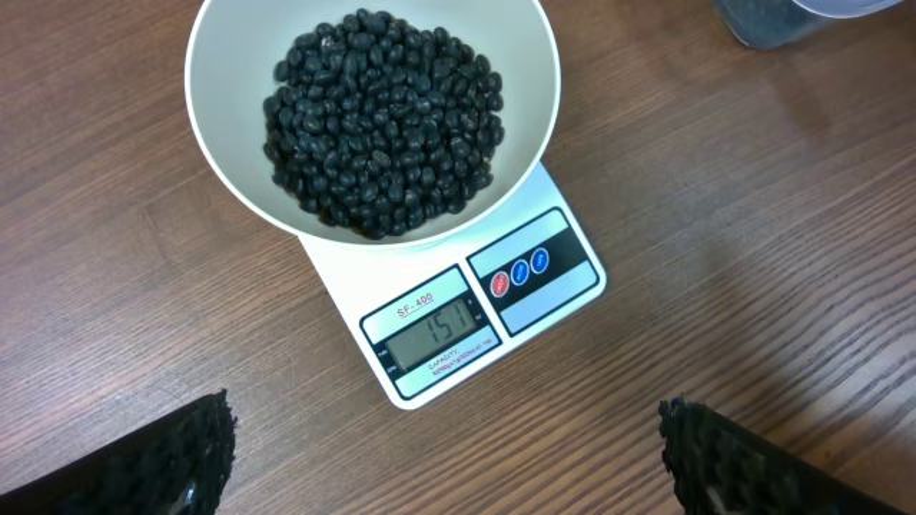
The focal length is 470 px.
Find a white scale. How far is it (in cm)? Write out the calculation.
Pixel: (444, 305)
Edges: (351, 330), (569, 206)
Span in pixels = sqrt((569 - 351)**2 + (330 - 206)**2) = 251 px
Physical span ~ 15.2 cm
Depth = focal length * physical span / span in pixels = 470 * 15.2 / 251 = 28.5 cm
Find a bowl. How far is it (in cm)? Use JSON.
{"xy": [246, 30], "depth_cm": 23.1}
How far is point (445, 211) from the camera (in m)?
0.257
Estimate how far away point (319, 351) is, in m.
0.285
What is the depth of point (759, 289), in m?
0.314
